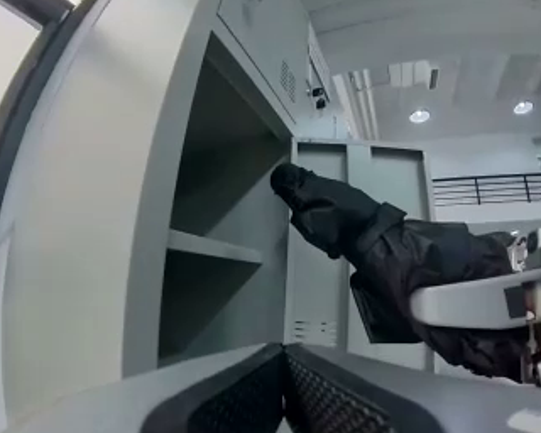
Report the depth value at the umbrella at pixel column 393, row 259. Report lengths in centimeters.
17.7 centimeters
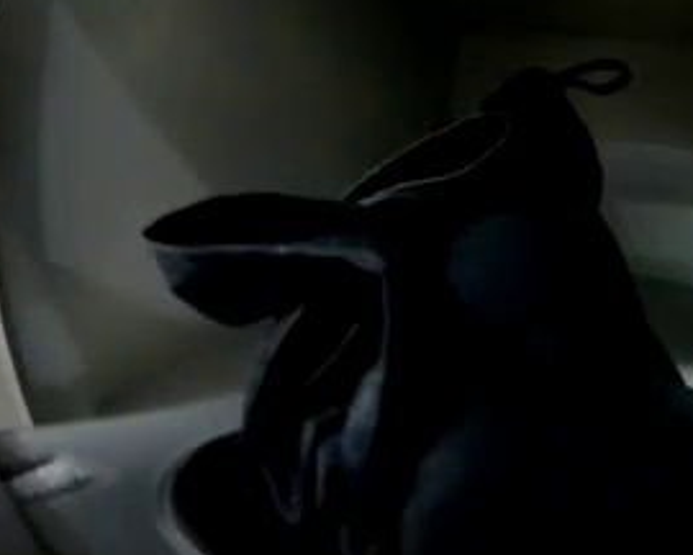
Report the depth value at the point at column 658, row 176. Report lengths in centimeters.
26.8 centimeters
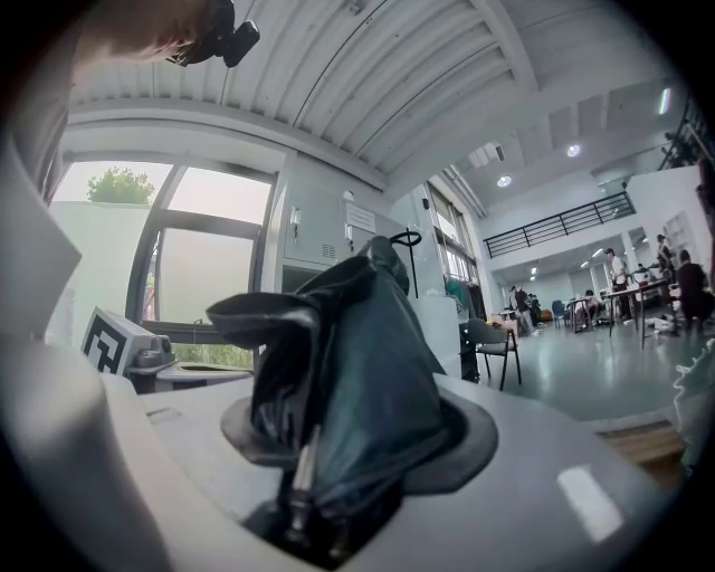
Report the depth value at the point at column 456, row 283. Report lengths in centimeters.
228.3 centimeters
